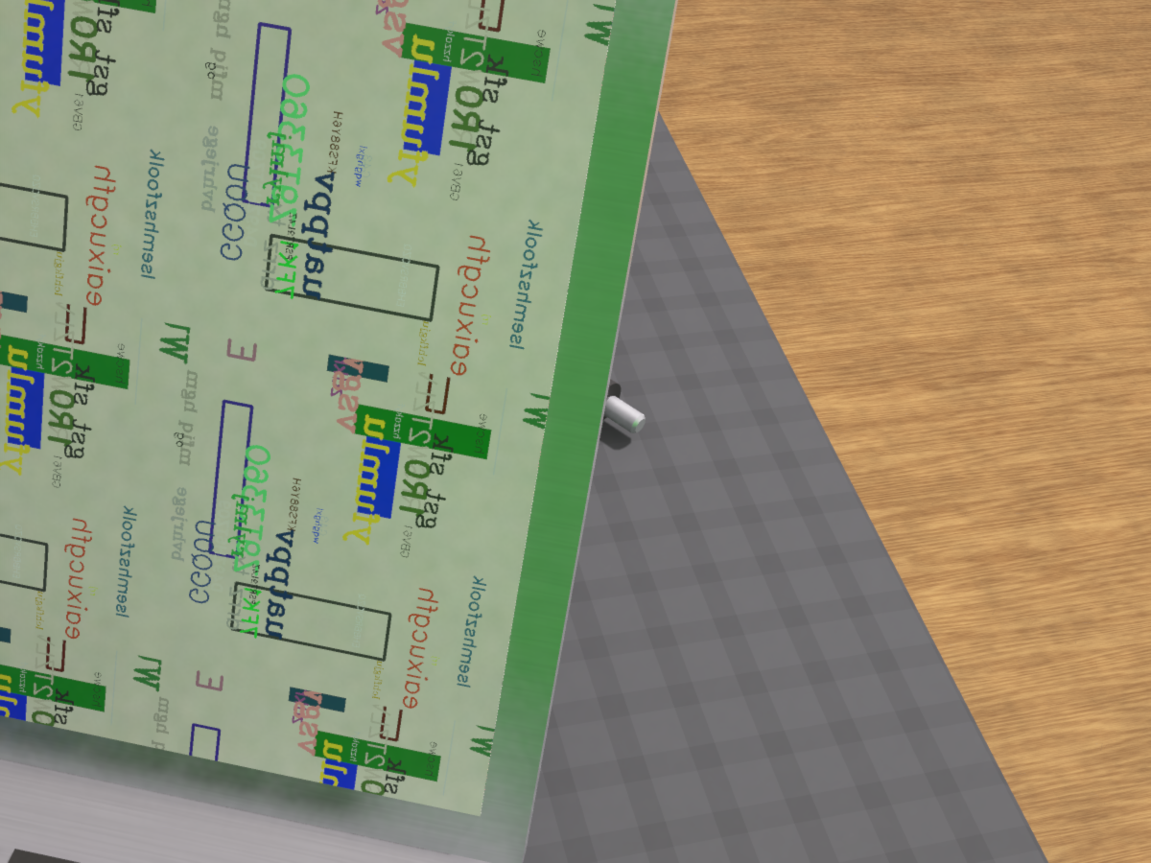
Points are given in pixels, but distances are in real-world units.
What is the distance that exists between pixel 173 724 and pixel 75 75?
11.7 centimetres

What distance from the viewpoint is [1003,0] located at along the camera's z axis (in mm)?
2475

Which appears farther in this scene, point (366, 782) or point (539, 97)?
point (366, 782)

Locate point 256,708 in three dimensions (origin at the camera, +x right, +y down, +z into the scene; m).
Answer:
(-0.058, 0.050, 0.274)

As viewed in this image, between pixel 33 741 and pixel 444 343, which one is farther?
pixel 33 741

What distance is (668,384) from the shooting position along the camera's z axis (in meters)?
0.394

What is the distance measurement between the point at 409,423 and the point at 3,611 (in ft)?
0.282

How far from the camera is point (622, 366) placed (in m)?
0.397

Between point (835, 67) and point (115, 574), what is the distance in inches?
84.22

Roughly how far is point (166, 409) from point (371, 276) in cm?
4.4

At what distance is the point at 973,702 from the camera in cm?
145.6

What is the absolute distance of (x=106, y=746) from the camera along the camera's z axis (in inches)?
11.06

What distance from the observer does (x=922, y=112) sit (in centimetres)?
220.6

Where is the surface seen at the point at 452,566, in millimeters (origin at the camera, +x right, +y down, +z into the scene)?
(-21, 23, 261)

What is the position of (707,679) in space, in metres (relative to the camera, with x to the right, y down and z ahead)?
(0.029, 0.054, 0.328)

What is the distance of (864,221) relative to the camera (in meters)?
2.001

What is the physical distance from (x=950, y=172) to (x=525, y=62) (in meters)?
1.966

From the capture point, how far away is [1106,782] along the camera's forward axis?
1.404 meters

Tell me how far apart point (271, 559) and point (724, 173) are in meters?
1.841

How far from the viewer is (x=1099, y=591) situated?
5.162ft

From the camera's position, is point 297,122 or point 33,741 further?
point 33,741
